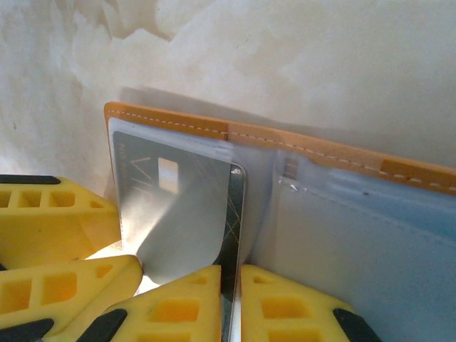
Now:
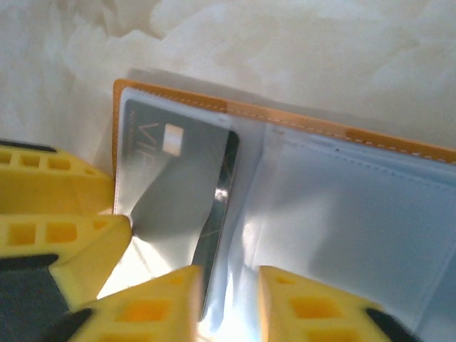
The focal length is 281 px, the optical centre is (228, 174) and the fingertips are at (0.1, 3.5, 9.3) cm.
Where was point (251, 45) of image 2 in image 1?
[285, 46]
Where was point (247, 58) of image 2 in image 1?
[281, 63]
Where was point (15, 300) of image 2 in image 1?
out of view
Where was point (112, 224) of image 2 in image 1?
[118, 268]
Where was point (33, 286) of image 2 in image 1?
out of view
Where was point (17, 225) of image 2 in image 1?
[12, 284]
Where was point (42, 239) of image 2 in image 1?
[37, 299]
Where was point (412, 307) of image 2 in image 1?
out of view
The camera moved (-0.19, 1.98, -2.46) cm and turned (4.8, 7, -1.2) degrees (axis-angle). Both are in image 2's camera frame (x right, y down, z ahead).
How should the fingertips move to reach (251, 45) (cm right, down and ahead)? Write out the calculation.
Match in image 1: (285, 46)
Lens distortion: small
With the camera's turn undone = (285, 46) rotated by (-4.8, -7, 1.2) degrees = (251, 76)
Disparity in y = 76 - 45 = 31 px
Pixels from centre = 76 - 174 = -98 px
Depth = (focal length × move down - pixels from centre × move ahead) / disparity = (281 × 1.98 - (-98) × (-2.46)) / 31 = (556.38 - 241.08) / 31 = 315.3 / 31 = 10.2 cm
Right of the camera = (x - centre x) × depth / focal length = (251 - 228) × 10.2 / 281 = 0.8 cm
Down from the camera = (y - centre y) × depth / focal length = (45 - 174) × 10.2 / 281 = -4.7 cm
Offset = (right, down, depth) - fingertips = (0.8, -4.7, 10.2) - (0.1, 3.5, 9.3) = (0.7, -8.2, 0.9) cm
Would the fingertips close on that exact spot? no
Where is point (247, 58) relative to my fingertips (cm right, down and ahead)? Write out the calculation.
Match in image 1: (281, 63)
Lens distortion: small
With the camera's turn undone = (281, 63) rotated by (-4.8, -7, 1.2) degrees = (247, 92)
Disparity in y = 92 - 58 = 34 px
Pixels from centre = 92 - 174 = -82 px
Depth = (focal length × move down - pixels from centre × move ahead) / disparity = (281 × 1.98 - (-82) × (-2.46)) / 34 = (556.38 - 201.72) / 34 = 354.66 / 34 = 10.4 cm
Right of the camera = (x - centre x) × depth / focal length = (247 - 228) × 10.4 / 281 = 0.7 cm
Down from the camera = (y - centre y) × depth / focal length = (58 - 174) × 10.4 / 281 = -4.3 cm
Offset = (right, down, depth) - fingertips = (0.7, -4.3, 10.4) - (0.1, 3.5, 9.3) = (0.6, -7.8, 1.1) cm
Would the fingertips close on that exact spot? no
